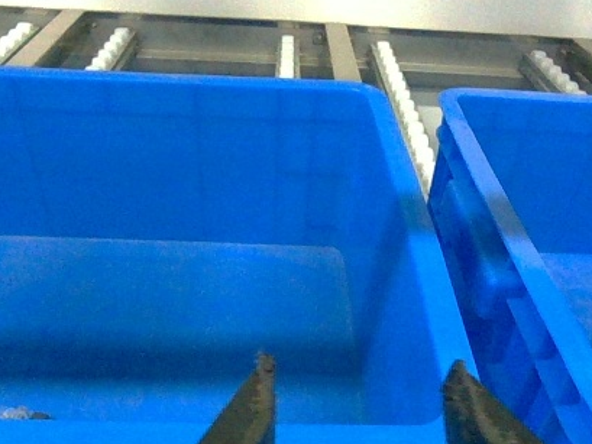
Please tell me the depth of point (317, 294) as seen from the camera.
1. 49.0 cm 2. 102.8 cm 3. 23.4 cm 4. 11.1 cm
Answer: 1. 49.0 cm
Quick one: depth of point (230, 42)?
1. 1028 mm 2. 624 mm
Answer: 1. 1028 mm
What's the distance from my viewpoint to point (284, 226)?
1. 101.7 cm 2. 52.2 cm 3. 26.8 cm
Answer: 2. 52.2 cm
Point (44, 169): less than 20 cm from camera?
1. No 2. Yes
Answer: 1. No
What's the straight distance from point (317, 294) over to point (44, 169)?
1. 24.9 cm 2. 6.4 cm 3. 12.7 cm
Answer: 1. 24.9 cm
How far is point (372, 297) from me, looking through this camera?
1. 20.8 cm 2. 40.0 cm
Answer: 2. 40.0 cm
